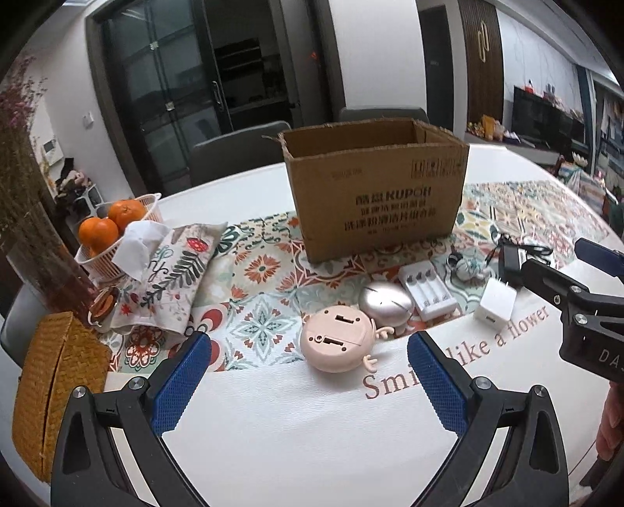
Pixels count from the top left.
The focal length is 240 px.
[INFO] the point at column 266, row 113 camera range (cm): 272
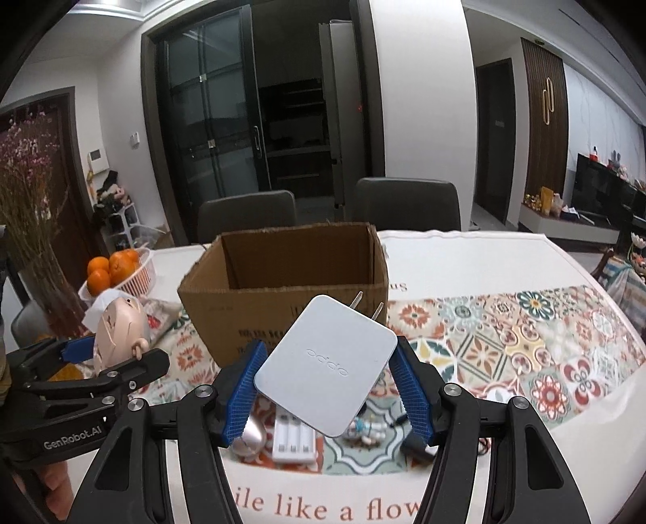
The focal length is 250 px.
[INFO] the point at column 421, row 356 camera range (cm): 32
